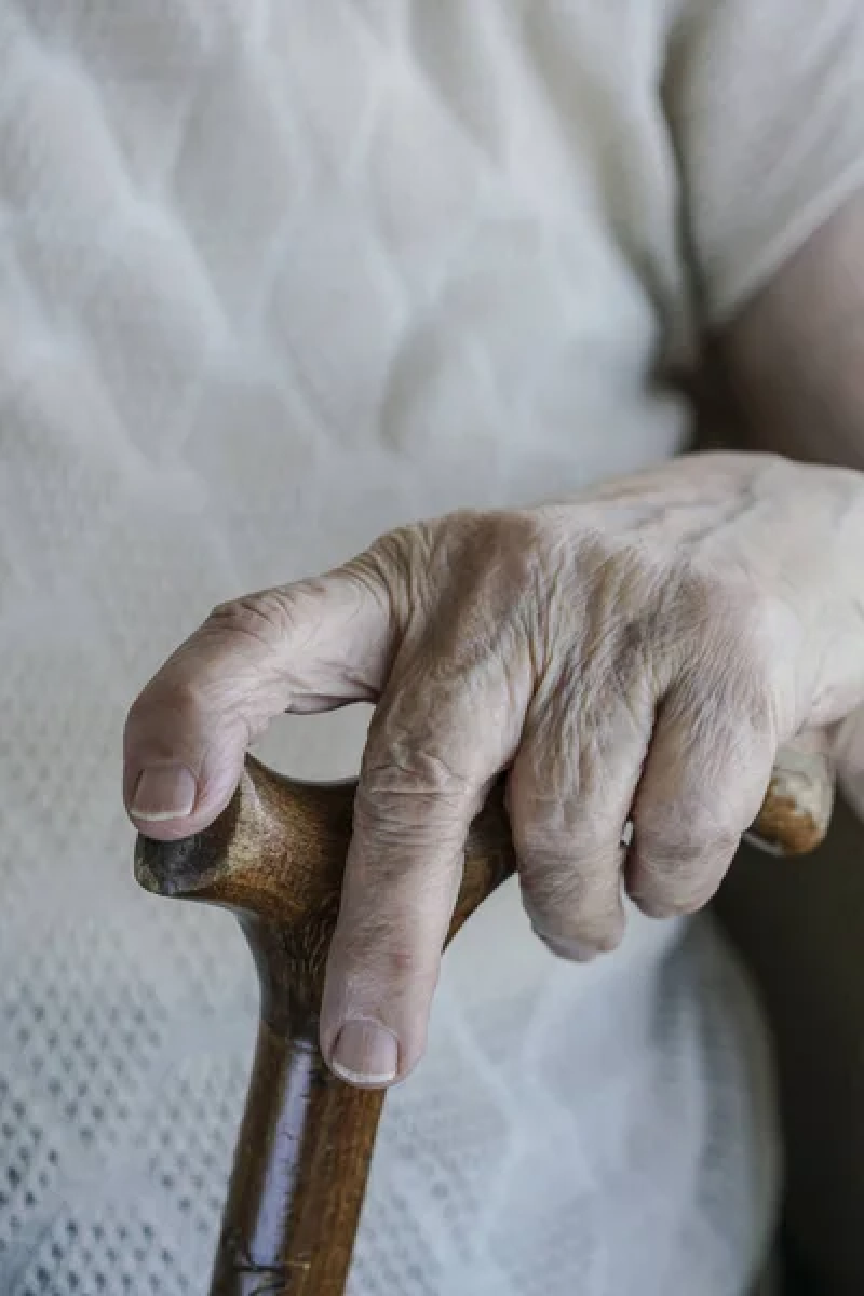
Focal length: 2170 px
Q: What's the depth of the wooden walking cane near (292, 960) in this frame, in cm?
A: 37.4 cm
